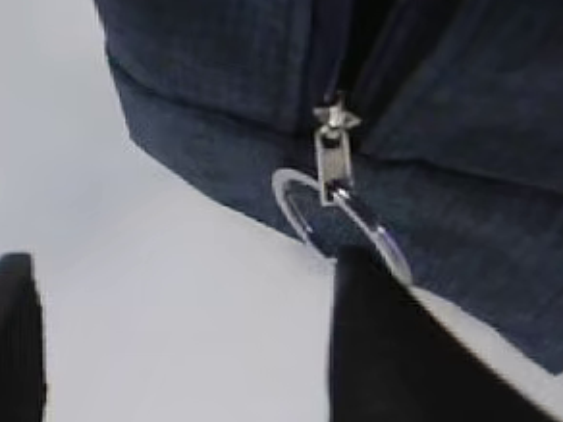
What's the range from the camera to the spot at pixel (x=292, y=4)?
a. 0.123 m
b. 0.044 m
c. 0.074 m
a
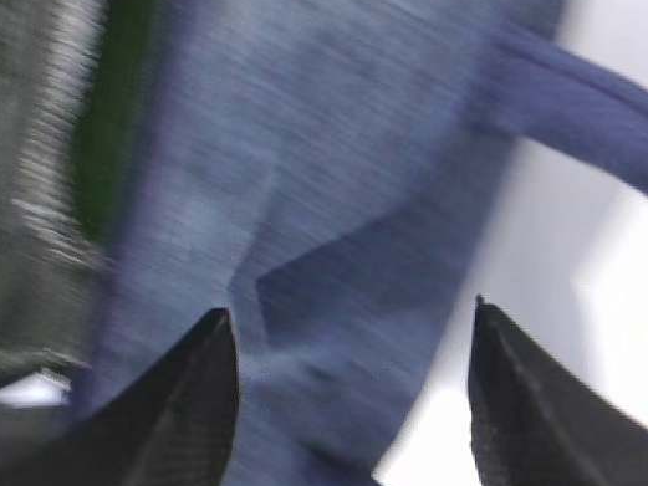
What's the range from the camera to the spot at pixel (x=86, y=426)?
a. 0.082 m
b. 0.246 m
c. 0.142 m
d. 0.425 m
a
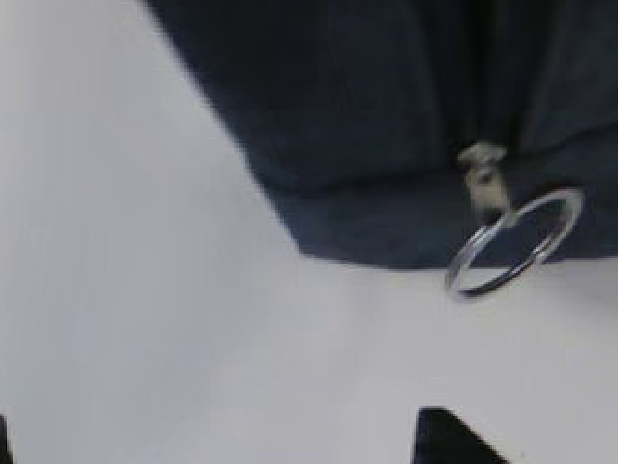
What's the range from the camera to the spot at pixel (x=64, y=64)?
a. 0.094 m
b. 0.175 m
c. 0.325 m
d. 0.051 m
c
